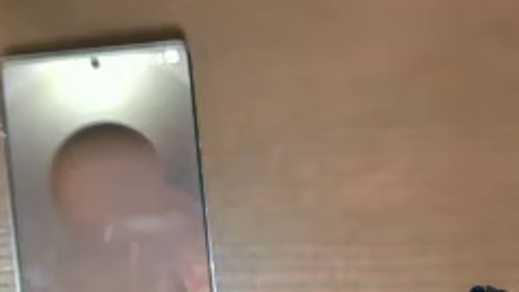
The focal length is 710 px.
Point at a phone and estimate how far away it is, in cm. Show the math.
Pixel: (100, 128)
Endpoints: (15, 262), (208, 243)
Span in the image = √((208 - 15)² + (262 - 243)²) = 194 px
Real span ≈ 7.7 cm
Distance from the camera = focal length × real span / span in the image = 710 × 7.7 / 194 = 28.2 cm
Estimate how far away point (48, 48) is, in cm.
28.5
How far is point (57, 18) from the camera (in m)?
0.29
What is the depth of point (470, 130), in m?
0.31
